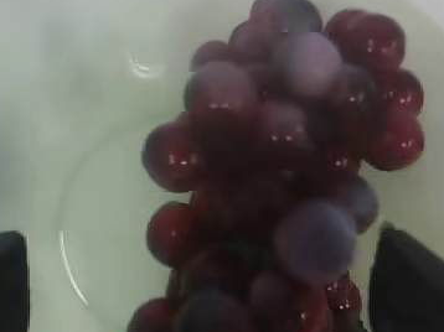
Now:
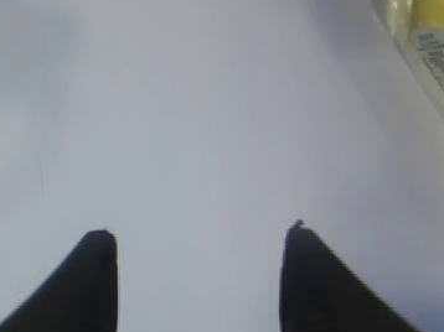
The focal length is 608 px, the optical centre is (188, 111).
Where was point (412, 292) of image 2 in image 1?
out of view
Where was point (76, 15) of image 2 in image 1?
out of view
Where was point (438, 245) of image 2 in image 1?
out of view
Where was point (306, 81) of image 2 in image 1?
out of view
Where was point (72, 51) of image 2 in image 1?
out of view
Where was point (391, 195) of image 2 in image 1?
out of view
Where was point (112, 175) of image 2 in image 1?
out of view
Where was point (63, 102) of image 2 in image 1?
out of view
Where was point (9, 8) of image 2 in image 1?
out of view
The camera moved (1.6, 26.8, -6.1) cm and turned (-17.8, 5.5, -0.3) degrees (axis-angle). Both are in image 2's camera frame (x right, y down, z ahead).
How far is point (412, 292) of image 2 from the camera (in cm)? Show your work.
Match in image 1: out of view, so can't triangulate
Depth by eye ~ 33.2 cm
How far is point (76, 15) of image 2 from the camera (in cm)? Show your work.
Match in image 1: out of view, so can't triangulate
Depth by eye ~ 30.7 cm
